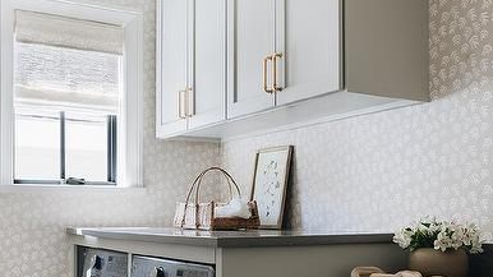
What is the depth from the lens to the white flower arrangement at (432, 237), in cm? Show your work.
Edges: (393, 236), (482, 239)
Physical span parallel to the image plane ≈ 27.6 cm
Span in the image = √((482 - 393)² + (239 - 236)²) = 89 px
Focal length ≈ 640 px
Depth = focal length · physical span / span in the image = 640 · 27.6 / 89 = 198.5 cm
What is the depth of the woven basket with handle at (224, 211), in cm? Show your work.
Edges: (174, 213), (258, 213)
Physical span parallel to the image plane ≈ 32.5 cm
Span in the image = 258 - 174 = 84 px
Depth = focal length · physical span / span in the image = 640 · 32.5 / 84 = 247.6 cm
